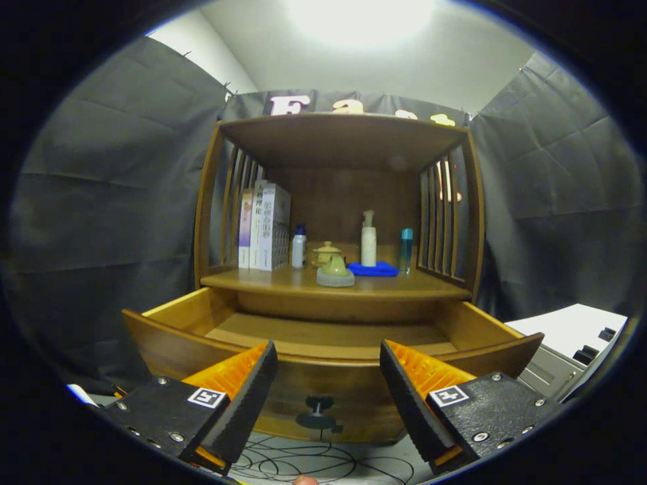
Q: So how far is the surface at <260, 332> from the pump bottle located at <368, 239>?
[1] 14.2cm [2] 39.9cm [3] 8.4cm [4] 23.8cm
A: 2
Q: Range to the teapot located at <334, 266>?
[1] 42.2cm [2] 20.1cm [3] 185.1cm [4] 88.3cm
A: 1
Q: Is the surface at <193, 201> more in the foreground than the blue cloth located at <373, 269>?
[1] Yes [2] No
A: 2
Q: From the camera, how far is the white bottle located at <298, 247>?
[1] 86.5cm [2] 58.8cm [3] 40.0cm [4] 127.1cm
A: 2
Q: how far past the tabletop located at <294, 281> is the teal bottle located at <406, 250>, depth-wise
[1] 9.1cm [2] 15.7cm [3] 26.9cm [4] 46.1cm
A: 2
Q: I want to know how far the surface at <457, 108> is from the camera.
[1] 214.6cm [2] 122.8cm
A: 2
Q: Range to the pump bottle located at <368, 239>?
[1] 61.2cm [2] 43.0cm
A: 1
